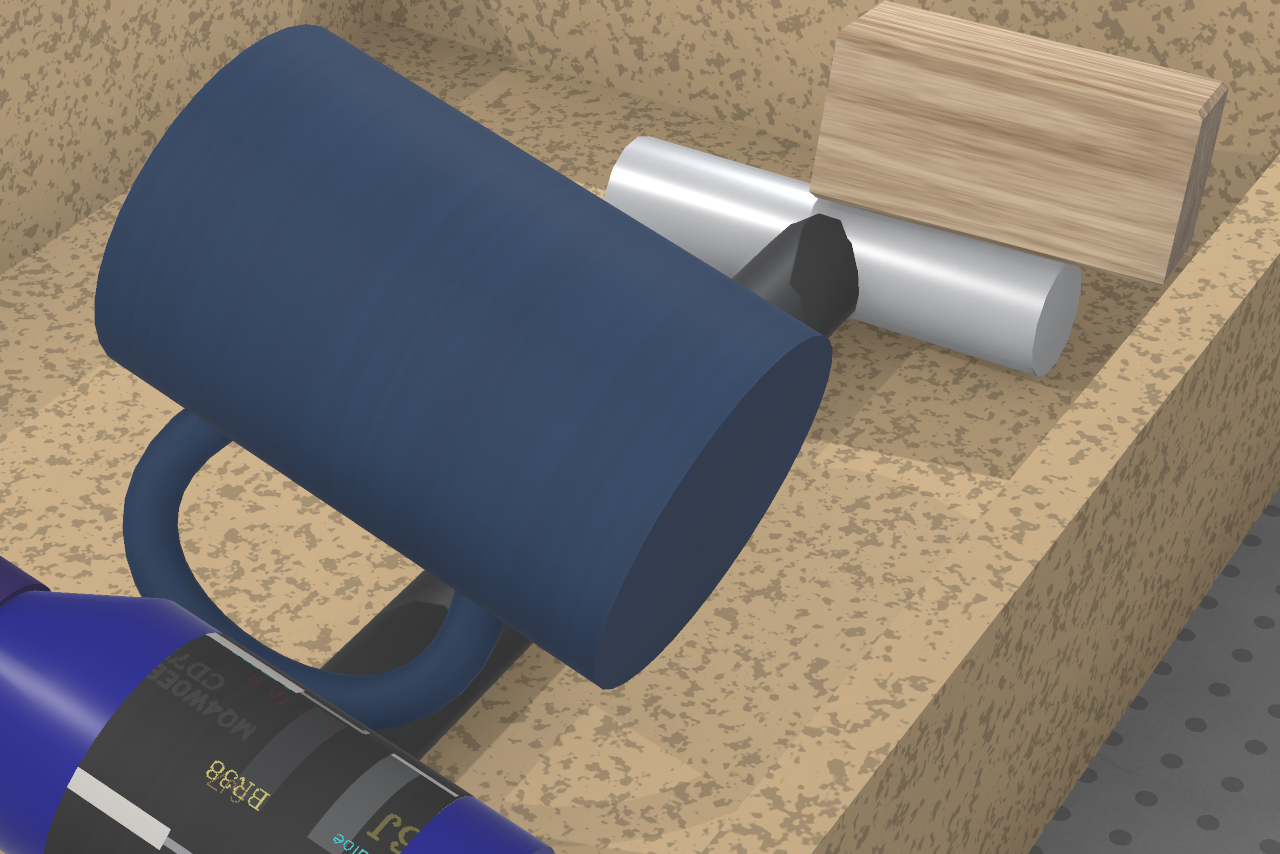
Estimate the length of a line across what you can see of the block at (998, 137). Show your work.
Real size ~ 8.6 cm
Opposite edges: (826, 96), (1204, 187)
Size in the image = sqrt((1204 - 826)**2 + (187 - 96)**2) = 389 px
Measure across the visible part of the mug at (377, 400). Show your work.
Real size ~ 12.3 cm
Opposite edges: (110, 236), (703, 602)
Size in the image = sqrt((703 - 110)**2 + (602 - 236)**2) = 697 px
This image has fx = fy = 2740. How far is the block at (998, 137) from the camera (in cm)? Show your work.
Distance from the camera = focal length * real size / size in the image = 2740 * 8.6 / 389 = 60.6 cm
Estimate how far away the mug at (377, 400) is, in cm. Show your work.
Distance from the camera = focal length * real size / size in the image = 2740 * 12.3 / 697 = 48.4 cm
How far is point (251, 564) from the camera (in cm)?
55.8
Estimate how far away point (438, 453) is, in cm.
44.7
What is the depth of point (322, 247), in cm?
45.2
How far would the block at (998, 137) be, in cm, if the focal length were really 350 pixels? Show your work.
Distance from the camera = focal length * real size / size in the image = 350 * 8.6 / 389 = 7.7 cm
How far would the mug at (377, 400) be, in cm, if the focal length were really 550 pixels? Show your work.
Distance from the camera = focal length * real size / size in the image = 550 * 12.3 / 697 = 9.7 cm
